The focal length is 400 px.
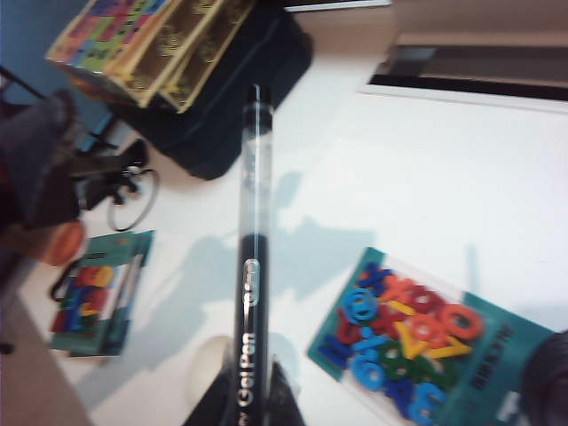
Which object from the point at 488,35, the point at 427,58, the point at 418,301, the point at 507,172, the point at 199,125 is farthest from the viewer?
the point at 199,125

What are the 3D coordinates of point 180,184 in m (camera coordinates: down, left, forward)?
(-0.045, 0.179, 0.667)

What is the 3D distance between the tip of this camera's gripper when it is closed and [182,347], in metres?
0.440

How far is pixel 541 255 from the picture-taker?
1.094ft

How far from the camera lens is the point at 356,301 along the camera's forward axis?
15.48 inches

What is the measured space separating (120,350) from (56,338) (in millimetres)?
125

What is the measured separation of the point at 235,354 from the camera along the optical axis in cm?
8.5

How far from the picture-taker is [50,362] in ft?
6.975

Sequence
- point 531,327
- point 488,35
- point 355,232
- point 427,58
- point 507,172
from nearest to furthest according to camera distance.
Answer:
point 531,327
point 507,172
point 355,232
point 488,35
point 427,58

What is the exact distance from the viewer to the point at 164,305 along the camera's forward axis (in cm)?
55.0

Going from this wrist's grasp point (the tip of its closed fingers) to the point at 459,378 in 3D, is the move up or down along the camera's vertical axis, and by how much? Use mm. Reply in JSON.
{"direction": "down", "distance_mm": 95}

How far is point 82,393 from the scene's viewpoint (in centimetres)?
55.6

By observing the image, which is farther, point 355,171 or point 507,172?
point 355,171

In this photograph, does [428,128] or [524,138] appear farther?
[428,128]

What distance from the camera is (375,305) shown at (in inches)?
14.84

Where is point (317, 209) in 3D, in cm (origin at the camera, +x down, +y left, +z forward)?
(-0.2, -3.4, 48.4)

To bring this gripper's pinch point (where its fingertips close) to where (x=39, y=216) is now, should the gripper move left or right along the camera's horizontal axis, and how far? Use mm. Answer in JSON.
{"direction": "left", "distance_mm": 106}

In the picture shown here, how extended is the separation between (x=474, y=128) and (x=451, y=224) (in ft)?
0.369

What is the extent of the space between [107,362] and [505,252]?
1.682 feet

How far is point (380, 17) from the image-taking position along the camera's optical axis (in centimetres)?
59.2

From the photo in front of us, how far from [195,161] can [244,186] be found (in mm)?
508

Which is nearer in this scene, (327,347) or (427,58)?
(327,347)

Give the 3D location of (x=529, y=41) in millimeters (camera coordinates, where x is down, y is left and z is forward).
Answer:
(-185, -261, 439)

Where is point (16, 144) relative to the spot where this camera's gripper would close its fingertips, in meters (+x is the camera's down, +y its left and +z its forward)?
(-0.066, 0.106, 0.075)

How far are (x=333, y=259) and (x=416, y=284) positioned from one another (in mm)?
101

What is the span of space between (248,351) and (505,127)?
0.407 meters

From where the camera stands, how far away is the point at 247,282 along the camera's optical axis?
89 mm
